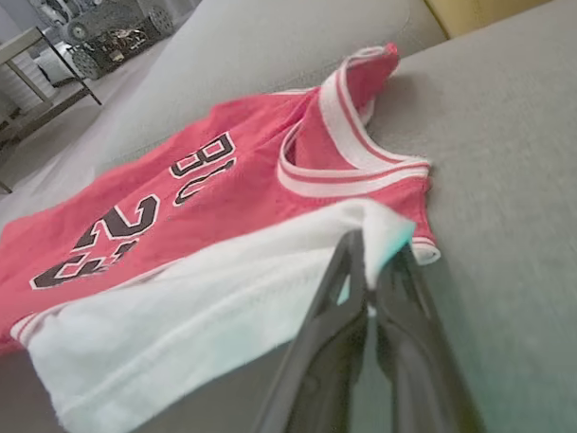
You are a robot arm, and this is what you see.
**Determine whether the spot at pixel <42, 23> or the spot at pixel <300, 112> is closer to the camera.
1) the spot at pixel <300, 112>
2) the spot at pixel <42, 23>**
1) the spot at pixel <300, 112>

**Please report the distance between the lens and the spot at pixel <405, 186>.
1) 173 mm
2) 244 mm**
2) 244 mm

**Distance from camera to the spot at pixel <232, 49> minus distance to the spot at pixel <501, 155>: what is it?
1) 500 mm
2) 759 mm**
1) 500 mm

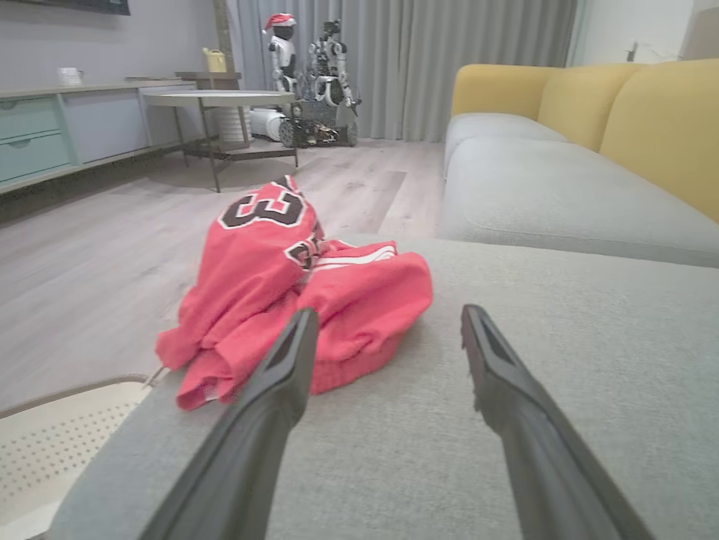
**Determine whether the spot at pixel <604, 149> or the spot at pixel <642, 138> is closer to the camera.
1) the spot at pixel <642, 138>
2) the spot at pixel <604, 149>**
1) the spot at pixel <642, 138>

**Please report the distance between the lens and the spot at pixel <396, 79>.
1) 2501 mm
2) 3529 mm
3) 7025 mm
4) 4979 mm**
2) 3529 mm

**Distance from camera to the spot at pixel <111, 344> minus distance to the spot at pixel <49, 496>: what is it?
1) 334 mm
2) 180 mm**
1) 334 mm

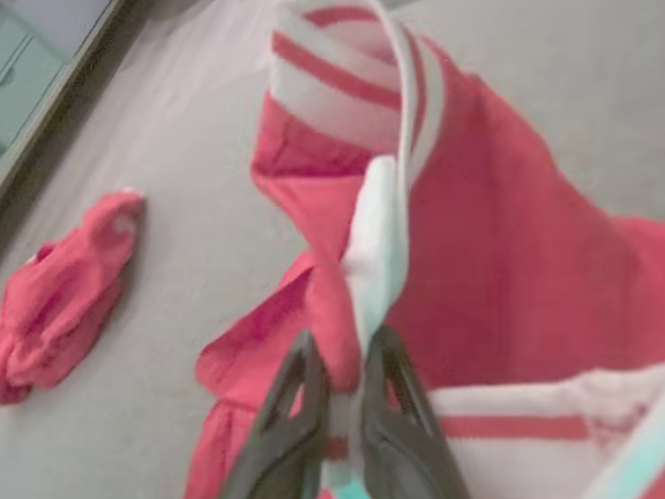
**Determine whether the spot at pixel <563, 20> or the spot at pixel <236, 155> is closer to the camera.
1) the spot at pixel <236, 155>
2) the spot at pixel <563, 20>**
2) the spot at pixel <563, 20>

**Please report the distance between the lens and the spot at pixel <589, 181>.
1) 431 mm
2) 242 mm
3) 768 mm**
2) 242 mm

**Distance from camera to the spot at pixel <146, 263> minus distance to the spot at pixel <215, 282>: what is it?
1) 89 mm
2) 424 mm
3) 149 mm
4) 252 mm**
1) 89 mm

